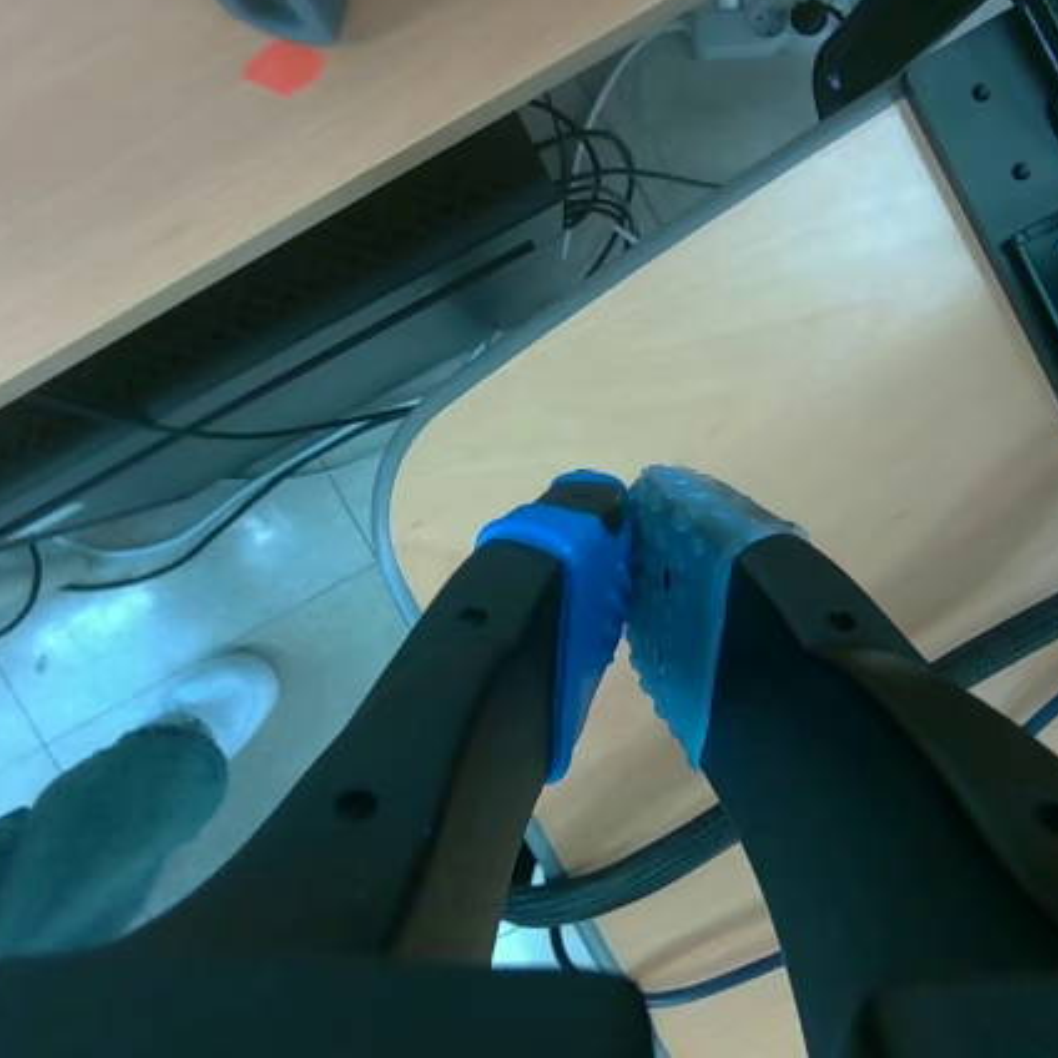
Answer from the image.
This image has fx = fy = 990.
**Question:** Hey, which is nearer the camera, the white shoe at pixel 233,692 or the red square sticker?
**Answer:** the red square sticker

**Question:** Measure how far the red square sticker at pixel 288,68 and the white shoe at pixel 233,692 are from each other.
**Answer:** 797 millimetres

